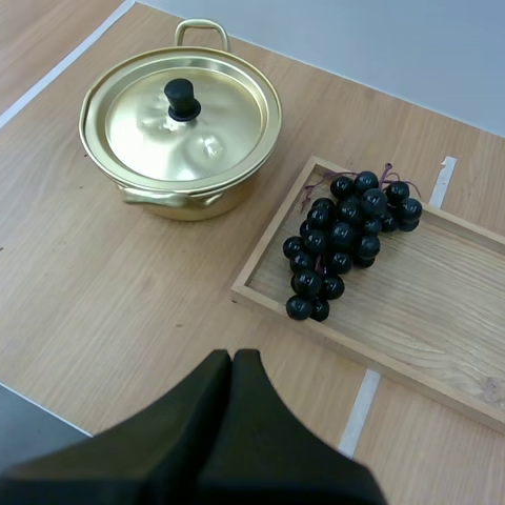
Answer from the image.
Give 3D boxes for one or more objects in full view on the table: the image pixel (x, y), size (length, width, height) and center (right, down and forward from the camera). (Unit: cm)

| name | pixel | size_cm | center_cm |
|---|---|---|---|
| gold pot | [181, 133] | [16.9, 16.3, 10.0] | [-6.0, -10.8, 37.7] |

